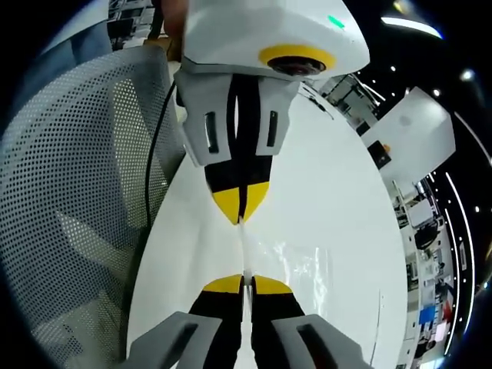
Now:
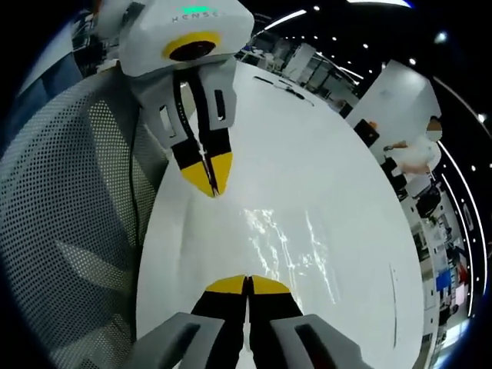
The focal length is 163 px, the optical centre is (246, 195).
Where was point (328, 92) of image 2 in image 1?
[348, 107]
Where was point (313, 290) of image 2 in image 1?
[305, 305]
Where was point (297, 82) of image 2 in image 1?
[319, 92]
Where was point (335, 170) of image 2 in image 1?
[345, 189]
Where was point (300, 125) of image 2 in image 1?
[318, 138]
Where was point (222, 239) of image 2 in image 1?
[229, 244]
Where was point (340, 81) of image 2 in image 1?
[362, 99]
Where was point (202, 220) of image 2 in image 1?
[212, 222]
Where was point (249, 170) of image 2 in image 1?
hidden
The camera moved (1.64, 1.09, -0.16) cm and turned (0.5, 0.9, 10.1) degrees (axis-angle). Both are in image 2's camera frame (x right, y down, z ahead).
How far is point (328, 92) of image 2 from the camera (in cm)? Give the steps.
Match in image 1: (348, 107)
Lens distortion: too large to triangulate
Depth by eye ≈ 355.6 cm
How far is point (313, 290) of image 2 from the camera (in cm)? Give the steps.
Match in image 1: (305, 305)
Lens distortion: too large to triangulate
Depth by eye ≈ 20.0 cm
